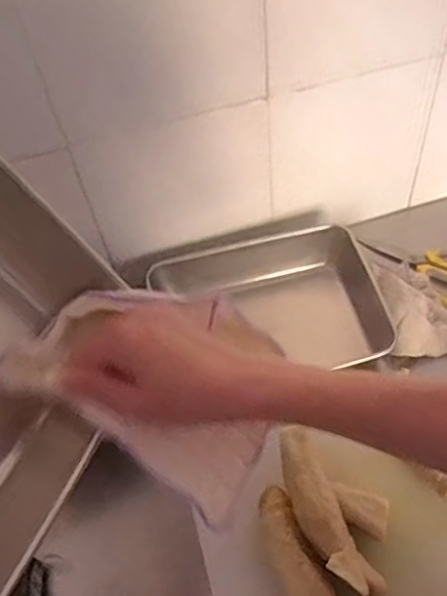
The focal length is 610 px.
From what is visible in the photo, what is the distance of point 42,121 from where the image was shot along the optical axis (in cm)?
61.9

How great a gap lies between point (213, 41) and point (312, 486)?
42.4 centimetres

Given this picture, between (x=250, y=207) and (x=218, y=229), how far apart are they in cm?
4.7

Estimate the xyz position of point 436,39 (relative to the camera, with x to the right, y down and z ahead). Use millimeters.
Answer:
(313, -359, 949)

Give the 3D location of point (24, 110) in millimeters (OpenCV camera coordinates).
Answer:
(-166, -152, 612)

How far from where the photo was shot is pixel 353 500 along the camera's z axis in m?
0.56

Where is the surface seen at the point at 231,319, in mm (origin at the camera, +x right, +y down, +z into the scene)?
(8, 19, 467)

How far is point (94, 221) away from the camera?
27.94 inches

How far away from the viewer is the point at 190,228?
0.76 meters

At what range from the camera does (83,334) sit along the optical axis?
0.43 metres

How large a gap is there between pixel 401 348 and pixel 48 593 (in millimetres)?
467

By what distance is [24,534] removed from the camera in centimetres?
49.6

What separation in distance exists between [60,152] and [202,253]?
0.20 metres

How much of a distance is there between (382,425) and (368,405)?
17 millimetres

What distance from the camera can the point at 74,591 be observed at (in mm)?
605

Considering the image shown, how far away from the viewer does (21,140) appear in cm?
63.0

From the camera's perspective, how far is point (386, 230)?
2.715 feet
